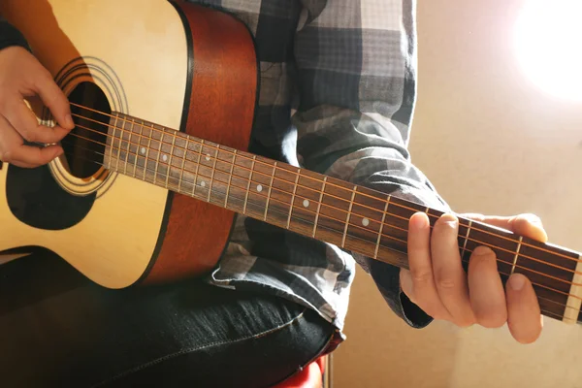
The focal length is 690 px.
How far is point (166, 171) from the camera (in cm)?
66.0
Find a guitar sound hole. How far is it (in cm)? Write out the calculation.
Location: (86, 130)
Opposite edges: (82, 177), (91, 82)
Apparent size = sqrt((91 - 82)^2 + (177 - 82)^2) = 95 px
True size: about 10.1 cm
Distance from the camera = focal length * true size / apparent size = 690 * 10.1 / 95 = 73.4 cm
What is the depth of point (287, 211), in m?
0.581
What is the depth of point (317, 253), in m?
0.765
